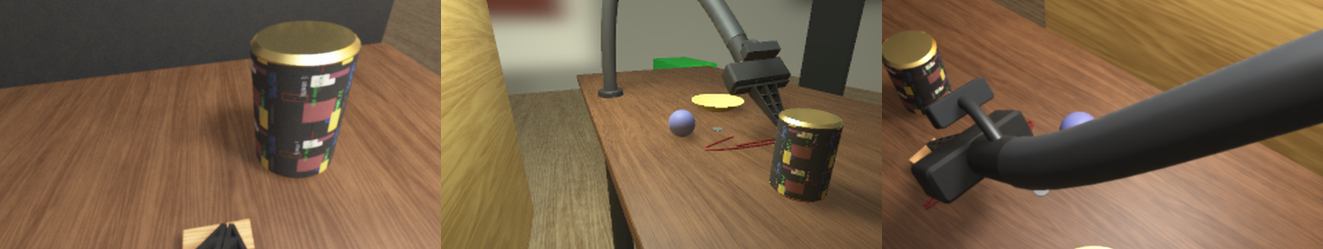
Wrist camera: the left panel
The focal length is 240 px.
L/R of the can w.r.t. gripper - Right
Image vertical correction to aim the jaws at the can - Up
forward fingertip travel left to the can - 0.8 cm
